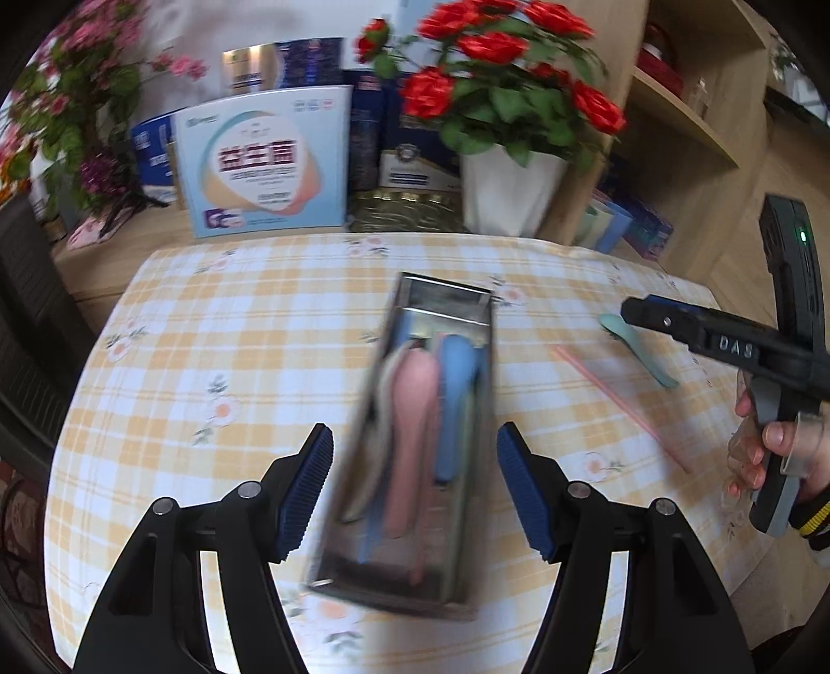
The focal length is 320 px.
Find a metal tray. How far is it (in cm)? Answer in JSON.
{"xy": [470, 524], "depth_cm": 18.8}
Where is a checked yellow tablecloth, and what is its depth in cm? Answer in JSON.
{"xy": [249, 332], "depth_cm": 29.4}
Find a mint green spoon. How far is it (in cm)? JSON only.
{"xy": [641, 357], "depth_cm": 34.1}
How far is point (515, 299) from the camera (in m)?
0.382
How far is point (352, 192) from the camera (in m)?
0.579
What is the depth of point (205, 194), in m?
0.395
